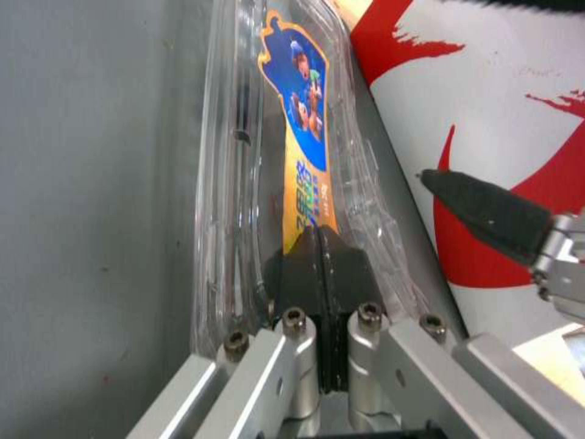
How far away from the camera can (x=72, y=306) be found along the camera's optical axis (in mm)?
90

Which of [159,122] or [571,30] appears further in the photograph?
[571,30]

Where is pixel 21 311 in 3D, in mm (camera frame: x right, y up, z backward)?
(-76, -19, -82)

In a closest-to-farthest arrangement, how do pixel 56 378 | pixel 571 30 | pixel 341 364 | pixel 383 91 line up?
pixel 56 378 < pixel 341 364 < pixel 571 30 < pixel 383 91

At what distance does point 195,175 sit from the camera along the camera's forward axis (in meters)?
0.14

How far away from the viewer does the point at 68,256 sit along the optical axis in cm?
9.3

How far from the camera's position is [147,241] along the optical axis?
0.11 meters

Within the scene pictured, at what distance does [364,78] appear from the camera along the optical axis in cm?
33.7

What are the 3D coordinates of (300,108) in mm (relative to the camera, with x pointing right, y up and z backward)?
(4, 48, -170)

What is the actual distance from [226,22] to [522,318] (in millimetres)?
245

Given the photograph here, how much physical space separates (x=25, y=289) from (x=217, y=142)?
87 mm

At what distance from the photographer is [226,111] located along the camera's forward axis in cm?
15.5

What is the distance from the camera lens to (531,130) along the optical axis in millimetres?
205

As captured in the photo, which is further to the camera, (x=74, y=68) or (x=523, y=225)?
(x=523, y=225)

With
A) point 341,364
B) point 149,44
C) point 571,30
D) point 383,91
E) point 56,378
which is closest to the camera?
point 56,378

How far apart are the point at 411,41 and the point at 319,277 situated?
24.3 centimetres

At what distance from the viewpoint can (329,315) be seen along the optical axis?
10.4 cm

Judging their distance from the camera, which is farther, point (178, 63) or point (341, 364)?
point (178, 63)

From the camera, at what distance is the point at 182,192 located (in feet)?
0.43

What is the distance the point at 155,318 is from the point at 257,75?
0.360ft

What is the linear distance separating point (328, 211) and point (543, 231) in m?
0.10

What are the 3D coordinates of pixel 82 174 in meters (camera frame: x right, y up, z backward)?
(-0.072, 0.012, -0.101)

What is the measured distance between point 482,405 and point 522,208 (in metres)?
0.11
